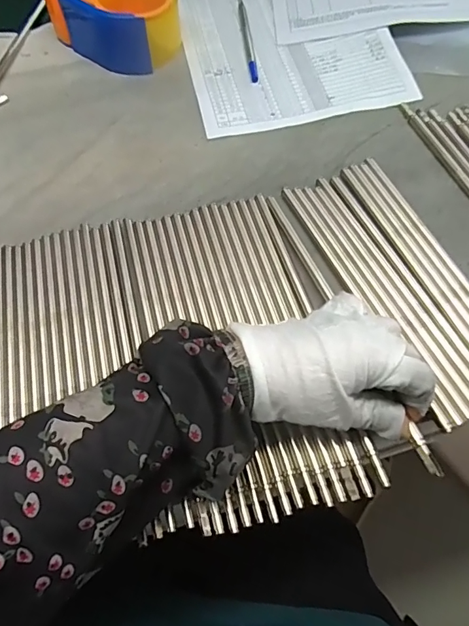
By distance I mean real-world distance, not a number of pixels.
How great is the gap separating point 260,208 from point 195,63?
219 millimetres

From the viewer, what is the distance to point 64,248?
14.15 inches

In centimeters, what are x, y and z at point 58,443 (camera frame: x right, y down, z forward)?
(-7.9, 5.9, 20.1)

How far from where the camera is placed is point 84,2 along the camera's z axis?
1.447ft

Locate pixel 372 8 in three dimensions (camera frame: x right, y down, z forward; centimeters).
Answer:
(14.9, -32.8, 48.1)

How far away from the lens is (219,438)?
0.222m

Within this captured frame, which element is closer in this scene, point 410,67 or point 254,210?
point 254,210

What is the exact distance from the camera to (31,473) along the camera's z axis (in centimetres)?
19.2

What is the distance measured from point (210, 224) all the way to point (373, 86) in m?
0.228

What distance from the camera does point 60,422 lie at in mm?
209

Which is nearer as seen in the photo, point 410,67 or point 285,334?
point 285,334

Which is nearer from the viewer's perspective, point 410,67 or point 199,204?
point 199,204

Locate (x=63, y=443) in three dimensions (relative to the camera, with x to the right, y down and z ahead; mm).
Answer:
(-77, 59, 201)

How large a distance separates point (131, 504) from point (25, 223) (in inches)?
10.10

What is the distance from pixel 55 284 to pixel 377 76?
1.200 feet

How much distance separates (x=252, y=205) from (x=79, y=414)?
22.7 centimetres

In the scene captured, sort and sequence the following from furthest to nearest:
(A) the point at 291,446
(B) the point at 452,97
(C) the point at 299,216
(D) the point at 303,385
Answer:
(B) the point at 452,97 > (C) the point at 299,216 > (A) the point at 291,446 > (D) the point at 303,385

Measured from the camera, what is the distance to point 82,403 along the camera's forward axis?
220 millimetres

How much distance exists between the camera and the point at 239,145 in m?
0.410

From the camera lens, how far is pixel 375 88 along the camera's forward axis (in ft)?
1.432

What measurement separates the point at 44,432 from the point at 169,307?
14.2 cm

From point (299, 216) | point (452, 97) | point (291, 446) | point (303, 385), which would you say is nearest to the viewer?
point (303, 385)

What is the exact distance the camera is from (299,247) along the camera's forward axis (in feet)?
1.139
